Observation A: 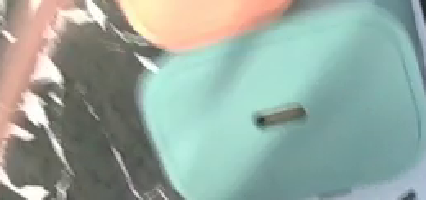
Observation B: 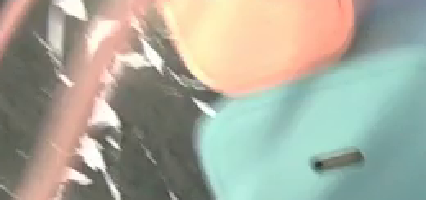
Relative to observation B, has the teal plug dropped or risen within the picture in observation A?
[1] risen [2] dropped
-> 1
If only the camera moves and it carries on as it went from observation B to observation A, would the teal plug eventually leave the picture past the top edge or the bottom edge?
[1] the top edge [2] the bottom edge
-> 1
